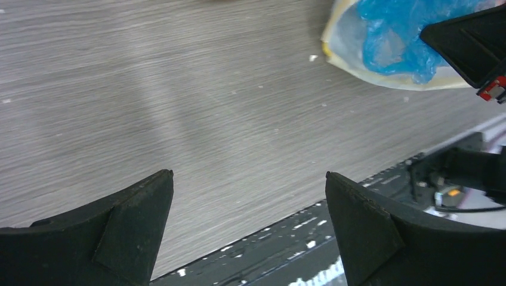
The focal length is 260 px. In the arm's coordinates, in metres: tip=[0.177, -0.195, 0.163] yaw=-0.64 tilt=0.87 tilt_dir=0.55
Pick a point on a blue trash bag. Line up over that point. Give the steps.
Blue trash bag: at (397, 53)
Where the gripper would land: (195, 150)
Offset right in the picture ≈ 0.201 m
Offset up in the picture ≈ 0.105 m
Picture right, in the arm's axes = (cos(yaw), sin(yaw)) = (cos(-0.64), sin(-0.64)) = (0.802, -0.597)
Picture up, in the arm's axes = (-sin(yaw), cos(yaw)) = (0.597, 0.802)
Move = offset right × picture right + offset up × picture up = 0.201 × (0.802, -0.597) + 0.105 × (0.597, 0.802) = (0.224, -0.036) m
New position = tip + move = (0.177, -0.195) + (0.224, -0.036) = (0.401, -0.231) m
Distance to move = √(0.224² + (-0.036)²) = 0.227 m
Lined up before the move (within 0.02 m)? 0.227 ≥ 0.02, so no
